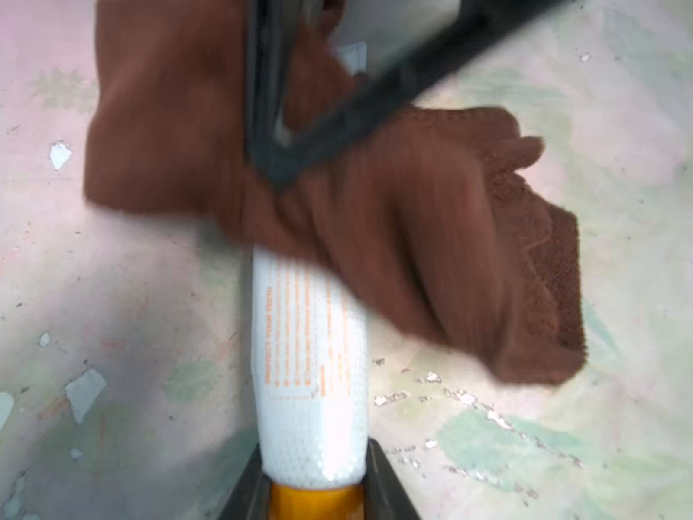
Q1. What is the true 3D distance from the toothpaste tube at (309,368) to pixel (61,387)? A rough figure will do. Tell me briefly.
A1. Just about 9 centimetres.

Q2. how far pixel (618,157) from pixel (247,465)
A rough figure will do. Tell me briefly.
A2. Roughly 17 centimetres in a straight line.

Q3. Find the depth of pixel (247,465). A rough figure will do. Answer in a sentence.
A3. It's about 7 centimetres away.

